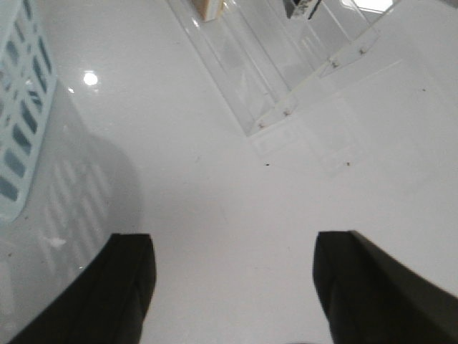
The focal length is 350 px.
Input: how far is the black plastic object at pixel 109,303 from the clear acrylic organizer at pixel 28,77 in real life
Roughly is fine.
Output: about 240 millimetres
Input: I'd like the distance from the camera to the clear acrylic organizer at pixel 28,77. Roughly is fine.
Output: about 264 millimetres
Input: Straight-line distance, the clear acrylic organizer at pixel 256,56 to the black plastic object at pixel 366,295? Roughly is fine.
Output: about 354 millimetres
